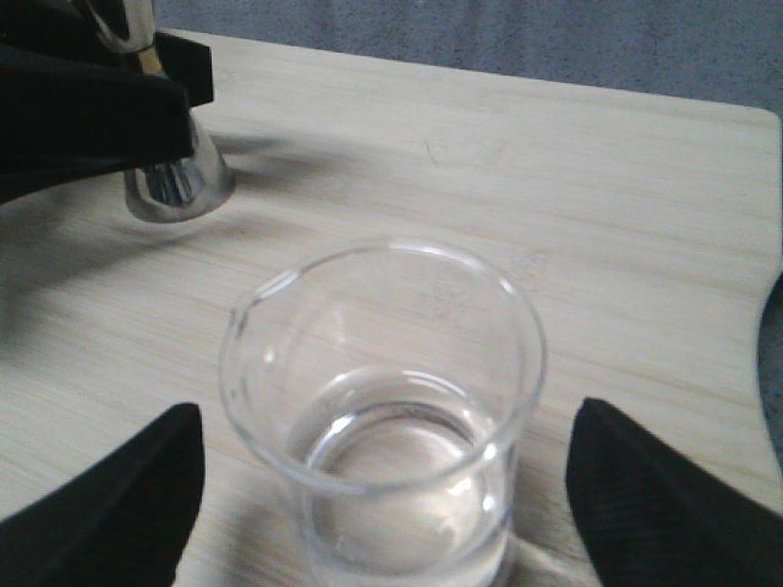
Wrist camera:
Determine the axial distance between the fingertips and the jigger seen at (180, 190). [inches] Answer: About 4.4 inches along the axis.
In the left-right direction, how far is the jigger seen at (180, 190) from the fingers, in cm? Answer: I'd say 7.5 centimetres left.
